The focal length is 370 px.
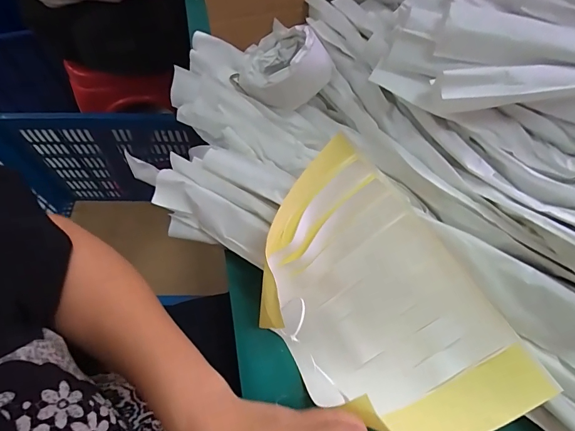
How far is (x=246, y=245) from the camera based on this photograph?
1.271 ft

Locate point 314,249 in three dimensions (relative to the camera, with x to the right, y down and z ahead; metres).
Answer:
(0.025, 0.031, 0.342)

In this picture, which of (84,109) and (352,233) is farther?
(84,109)

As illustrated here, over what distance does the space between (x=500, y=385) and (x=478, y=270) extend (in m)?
0.096

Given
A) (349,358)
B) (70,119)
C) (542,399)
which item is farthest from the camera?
(70,119)

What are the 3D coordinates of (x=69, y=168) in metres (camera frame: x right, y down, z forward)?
(-0.685, -0.148, 1.160)

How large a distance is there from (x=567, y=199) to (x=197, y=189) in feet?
1.188

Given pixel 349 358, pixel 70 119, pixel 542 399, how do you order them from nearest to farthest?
pixel 542 399
pixel 349 358
pixel 70 119

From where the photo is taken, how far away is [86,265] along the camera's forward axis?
30.2 cm

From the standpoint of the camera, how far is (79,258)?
30.3cm

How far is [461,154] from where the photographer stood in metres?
0.359

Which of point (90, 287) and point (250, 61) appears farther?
point (250, 61)

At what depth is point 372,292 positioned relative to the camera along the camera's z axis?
13.53 inches

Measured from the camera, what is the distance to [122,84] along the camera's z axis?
98.2 cm

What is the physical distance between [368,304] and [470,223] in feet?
0.415

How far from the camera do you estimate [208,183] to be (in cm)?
40.6

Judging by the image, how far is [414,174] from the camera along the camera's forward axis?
380mm

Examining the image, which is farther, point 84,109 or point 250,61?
point 84,109

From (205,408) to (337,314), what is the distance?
153mm

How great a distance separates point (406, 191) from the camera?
0.388m

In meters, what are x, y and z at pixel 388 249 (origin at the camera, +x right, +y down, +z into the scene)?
(0.091, 0.031, 0.332)

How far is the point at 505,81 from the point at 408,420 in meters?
0.304

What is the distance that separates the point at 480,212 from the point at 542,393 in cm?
15.5
